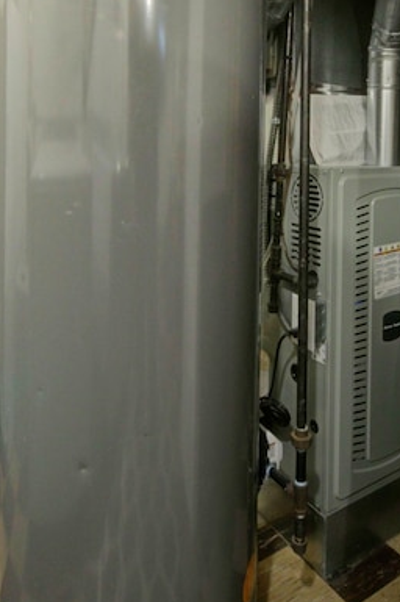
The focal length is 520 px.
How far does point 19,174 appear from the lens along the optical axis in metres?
0.88

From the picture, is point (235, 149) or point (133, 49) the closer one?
point (133, 49)

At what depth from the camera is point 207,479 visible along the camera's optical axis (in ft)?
3.47

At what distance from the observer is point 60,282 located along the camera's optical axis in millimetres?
891

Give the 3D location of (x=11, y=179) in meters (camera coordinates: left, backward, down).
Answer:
(0.32, -0.90, -0.23)

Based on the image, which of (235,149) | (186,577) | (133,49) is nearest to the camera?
(133,49)

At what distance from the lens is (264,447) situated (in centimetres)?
173

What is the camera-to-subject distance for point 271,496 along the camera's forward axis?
203cm

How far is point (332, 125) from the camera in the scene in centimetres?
191

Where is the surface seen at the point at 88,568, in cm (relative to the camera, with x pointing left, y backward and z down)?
(17, -105, 40)

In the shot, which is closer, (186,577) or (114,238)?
(114,238)

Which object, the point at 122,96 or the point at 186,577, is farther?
the point at 186,577

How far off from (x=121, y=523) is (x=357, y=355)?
0.89m

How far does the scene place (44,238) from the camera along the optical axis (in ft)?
2.88

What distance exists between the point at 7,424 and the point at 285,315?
1.01 metres

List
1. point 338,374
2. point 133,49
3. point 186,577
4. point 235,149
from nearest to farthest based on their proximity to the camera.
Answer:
1. point 133,49
2. point 235,149
3. point 186,577
4. point 338,374

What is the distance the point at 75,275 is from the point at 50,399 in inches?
8.4

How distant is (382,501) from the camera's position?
6.05 ft

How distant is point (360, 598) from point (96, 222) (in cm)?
140

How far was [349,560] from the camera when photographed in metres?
1.83

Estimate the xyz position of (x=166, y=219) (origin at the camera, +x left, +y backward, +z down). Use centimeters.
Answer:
(5, -86, -15)

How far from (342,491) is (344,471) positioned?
61 millimetres

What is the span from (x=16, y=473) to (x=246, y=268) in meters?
0.53
